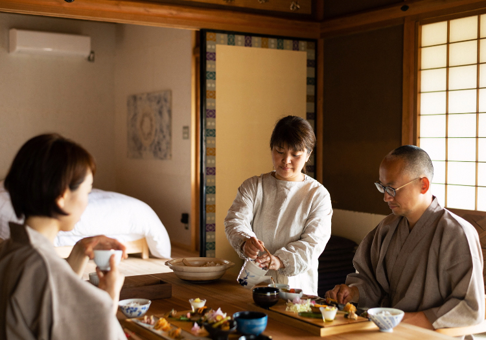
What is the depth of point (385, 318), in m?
1.610
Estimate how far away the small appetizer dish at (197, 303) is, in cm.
175.1
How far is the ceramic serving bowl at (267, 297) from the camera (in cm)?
182.7
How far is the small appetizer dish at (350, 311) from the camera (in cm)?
171.0
